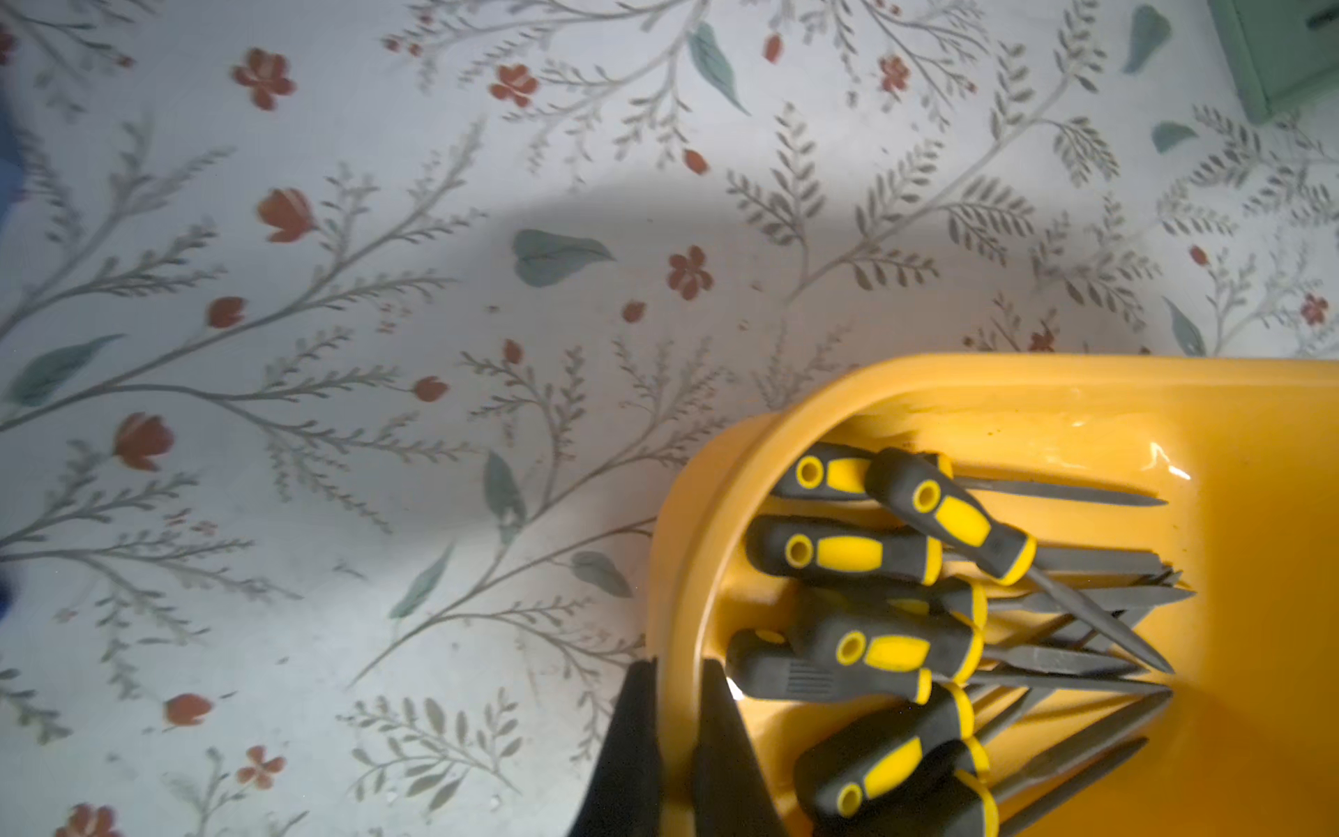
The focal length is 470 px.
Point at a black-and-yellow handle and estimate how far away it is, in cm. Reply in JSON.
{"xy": [820, 550], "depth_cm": 13.0}
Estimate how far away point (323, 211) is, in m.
0.143
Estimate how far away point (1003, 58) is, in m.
0.180
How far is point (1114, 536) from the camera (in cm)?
16.7
